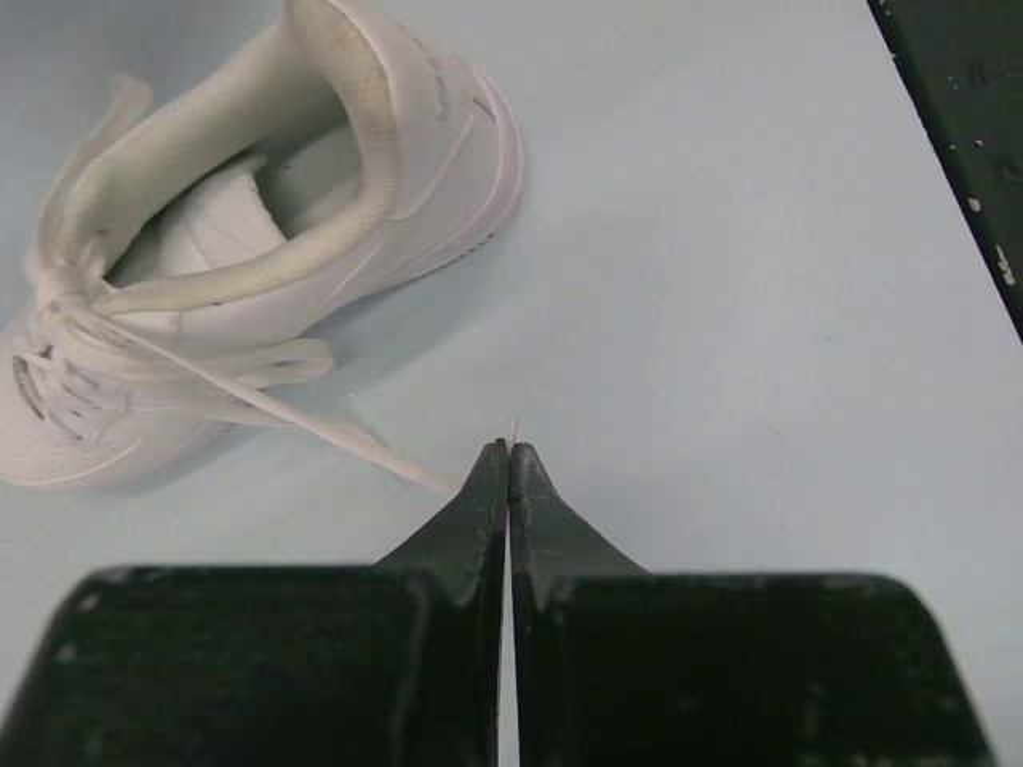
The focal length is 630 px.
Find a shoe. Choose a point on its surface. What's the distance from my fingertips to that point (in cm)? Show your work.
Where the fingertips would meet: pixel (509, 462), depth ≈ 14.9 cm
Shoe: pixel (346, 158), depth ≈ 23.3 cm
Ahead = object depth - fingertip depth = 23.3 - 14.9 = 8.4 cm
Right of the fingertips ≈ -6.2 cm
Down from the fingertips ≈ -10.4 cm
Total distance = √(ahead² + right² + down²) = √(8.4² + (-6.2)² + (-10.4)²) = 14.7 cm
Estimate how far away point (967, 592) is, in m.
0.249
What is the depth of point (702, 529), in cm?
26.6
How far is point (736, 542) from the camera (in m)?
0.264
